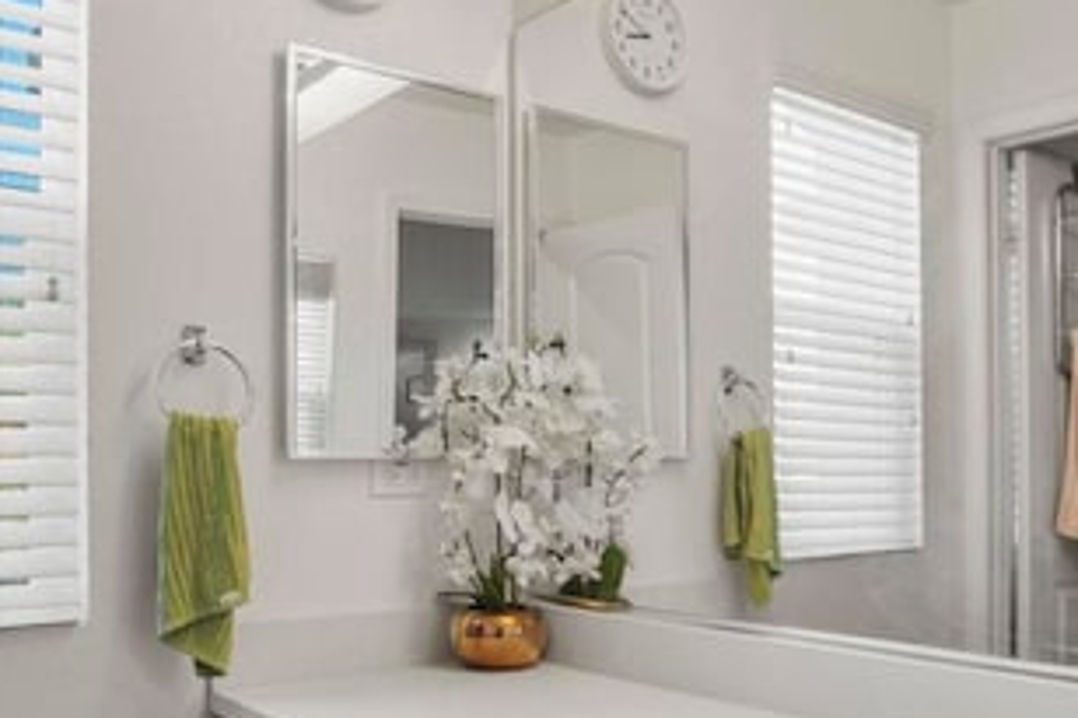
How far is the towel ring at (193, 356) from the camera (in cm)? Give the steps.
Edge pixels: (151, 383), (254, 383)
Actual size ≈ 16.2 cm
Apparent size = 254 − 151 = 103 px
Focal length ≈ 1160 px
Distance from the camera = focal length × actual size / apparent size = 1160 × 16.2 / 103 = 182.4 cm
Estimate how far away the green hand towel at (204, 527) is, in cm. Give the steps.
Edge pixels: (204, 412), (204, 673)
Actual size ≈ 38.8 cm
Apparent size = 673 − 412 = 261 px
Distance from the camera = focal length × actual size / apparent size = 1160 × 38.8 / 261 = 172.4 cm
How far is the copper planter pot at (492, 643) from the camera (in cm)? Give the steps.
Edge pixels: (449, 639), (547, 639)
Actual size ≈ 16.9 cm
Apparent size = 547 − 449 = 98 px
Distance from the camera = focal length × actual size / apparent size = 1160 × 16.9 / 98 = 200.0 cm
